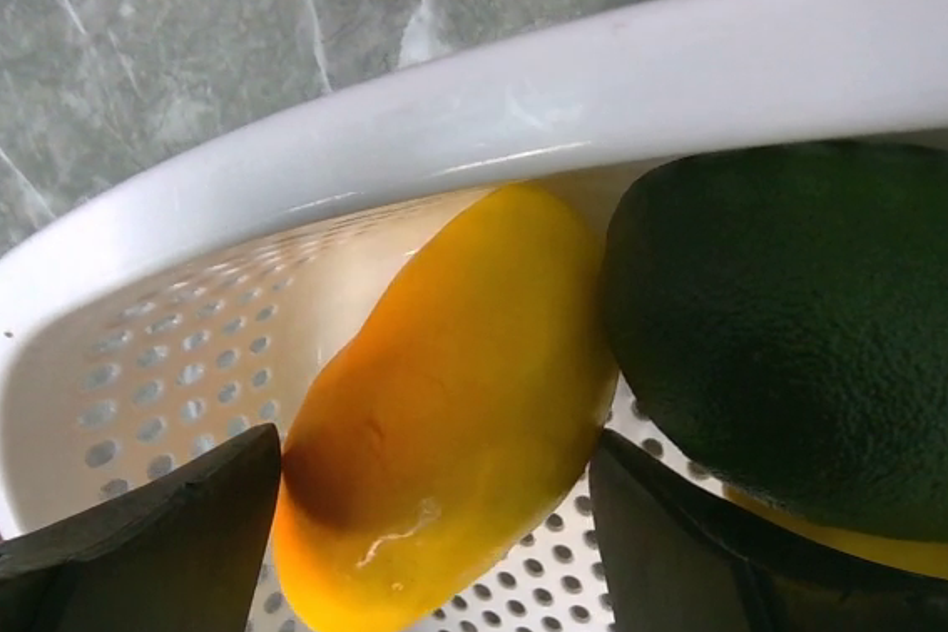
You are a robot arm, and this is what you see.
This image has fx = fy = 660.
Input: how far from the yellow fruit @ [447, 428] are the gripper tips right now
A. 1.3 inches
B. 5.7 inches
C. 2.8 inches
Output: A
